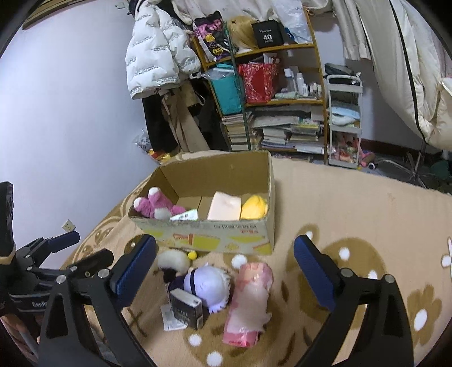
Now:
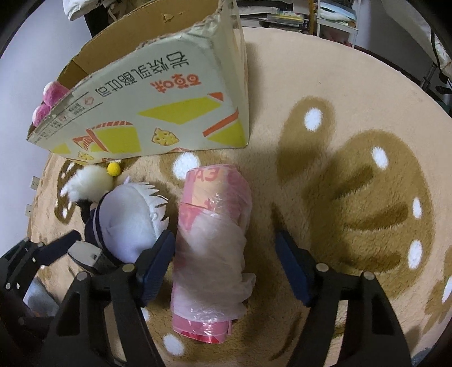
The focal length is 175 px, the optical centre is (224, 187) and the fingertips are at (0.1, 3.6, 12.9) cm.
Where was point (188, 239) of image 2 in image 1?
[241, 294]
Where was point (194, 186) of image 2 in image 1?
[245, 271]
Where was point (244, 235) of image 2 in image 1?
[268, 294]
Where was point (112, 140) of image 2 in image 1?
[201, 242]
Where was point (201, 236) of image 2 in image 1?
[248, 293]
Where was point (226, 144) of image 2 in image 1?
[262, 253]
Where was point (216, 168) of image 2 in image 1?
[257, 264]
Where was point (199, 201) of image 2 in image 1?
[248, 278]
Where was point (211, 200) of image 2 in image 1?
[254, 277]
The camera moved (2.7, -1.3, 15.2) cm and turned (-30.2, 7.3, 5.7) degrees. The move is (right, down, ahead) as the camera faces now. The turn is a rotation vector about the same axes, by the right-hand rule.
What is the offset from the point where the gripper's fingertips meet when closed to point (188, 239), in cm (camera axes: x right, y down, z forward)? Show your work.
Match in image 1: (241, 294)
Lens distortion: too large to triangulate
Estimated depth: about 11.6 cm
Right of the camera: about -2.5 cm
Down from the camera: about 3.6 cm
From the fingertips = (right, down, depth) - fingertips = (-2.5, 3.6, 11.6) - (0.1, 3.6, 12.9) = (-2.6, 0.0, -1.3) cm
Between the fingers? maybe
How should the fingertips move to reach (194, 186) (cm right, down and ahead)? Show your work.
Match in image 1: (245, 271)
Lens distortion: too large to triangulate
Estimated depth: about 12.7 cm
Right of the camera = (x - centre x) * depth / focal length = (194 - 224) * 12.7 / 175 = -2.2 cm
Down from the camera = (y - centre y) * depth / focal length = (186 - 187) * 12.7 / 175 = -0.1 cm
From the fingertips = (right, down, depth) - fingertips = (-2.2, -0.1, 12.7) - (0.1, 3.6, 12.9) = (-2.3, -3.7, -0.2) cm
Between the fingers? no
